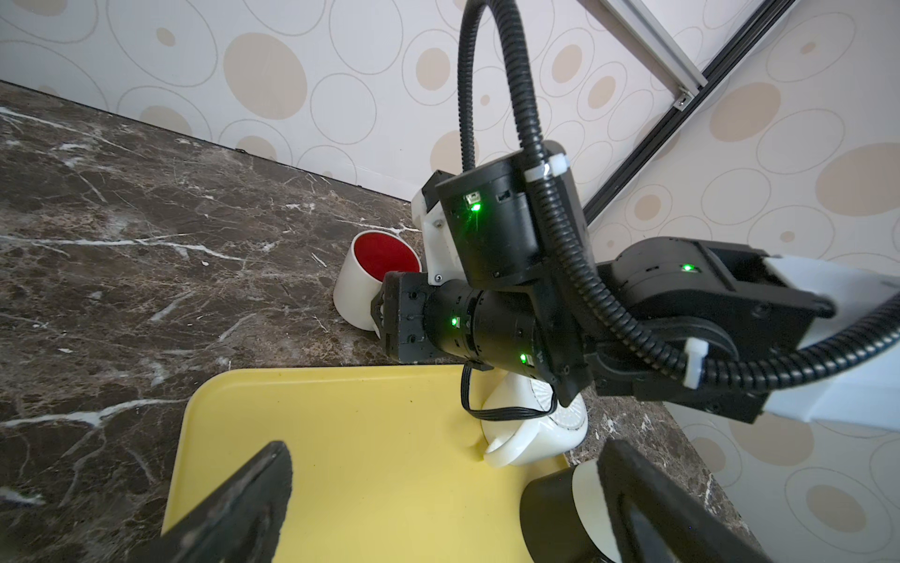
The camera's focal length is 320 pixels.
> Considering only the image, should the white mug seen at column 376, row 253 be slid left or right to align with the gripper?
right
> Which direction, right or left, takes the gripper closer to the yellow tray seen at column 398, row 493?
left
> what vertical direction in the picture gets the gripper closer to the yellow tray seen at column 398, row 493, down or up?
down
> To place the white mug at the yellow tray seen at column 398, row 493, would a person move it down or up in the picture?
down
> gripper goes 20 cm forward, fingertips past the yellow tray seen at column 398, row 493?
yes
